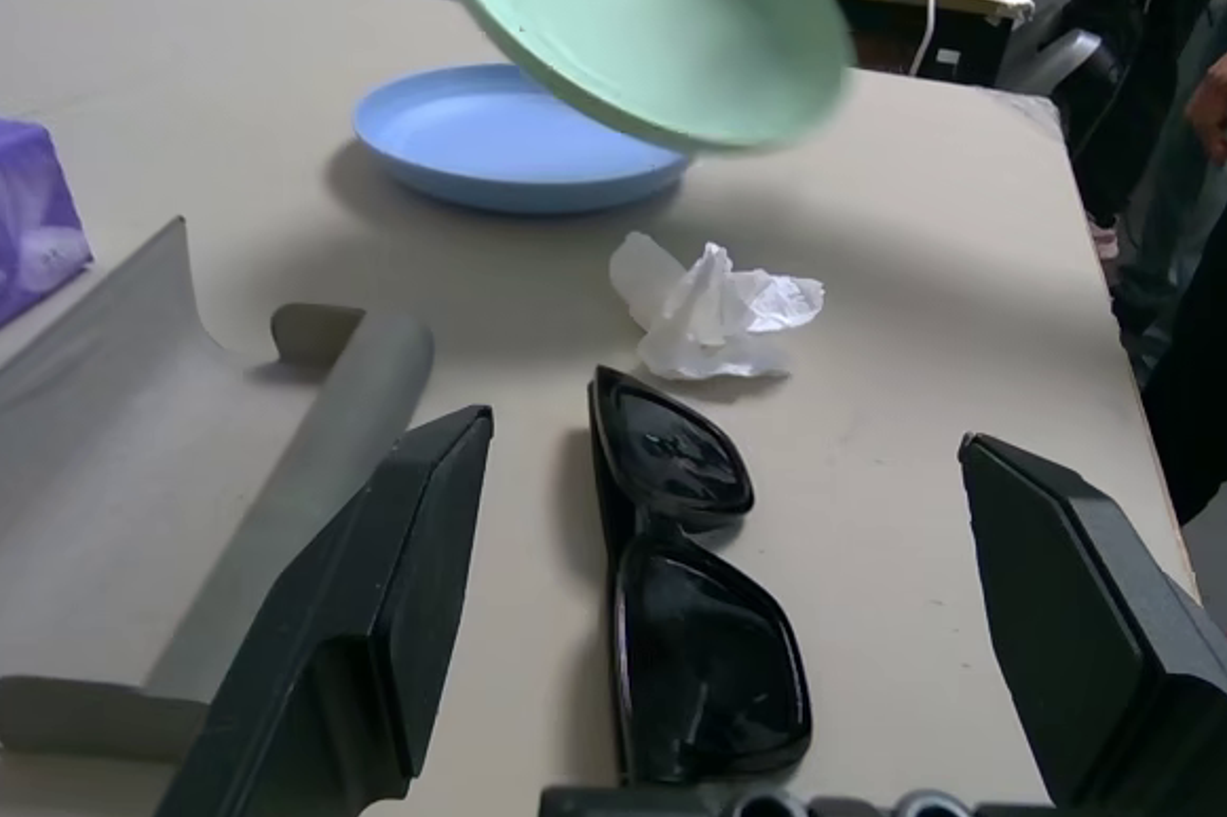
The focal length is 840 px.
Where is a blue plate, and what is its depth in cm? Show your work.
Location: (478, 138)
Opposite edges: (360, 103), (671, 181)
Size in pixels = √((671 - 360)² + (181 - 103)²) = 321 px
Physical size ≈ 17.6 cm
Depth = focal length × physical size / size in pixels = 840 × 17.6 / 321 = 46.1 cm
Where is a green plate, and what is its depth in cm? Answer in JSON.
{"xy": [685, 43], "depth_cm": 37.9}
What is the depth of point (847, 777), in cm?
20.3
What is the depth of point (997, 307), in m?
0.397
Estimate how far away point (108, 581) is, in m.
0.223
